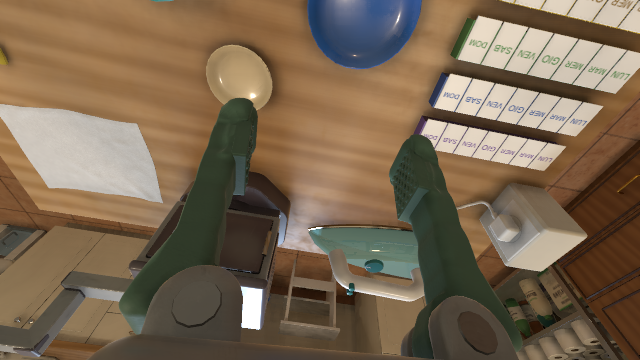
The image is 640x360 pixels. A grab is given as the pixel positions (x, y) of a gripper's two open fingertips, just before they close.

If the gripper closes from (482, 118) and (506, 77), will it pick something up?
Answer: Yes

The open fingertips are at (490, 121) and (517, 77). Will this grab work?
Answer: Yes

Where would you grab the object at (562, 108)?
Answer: [[496, 122], [527, 78]]

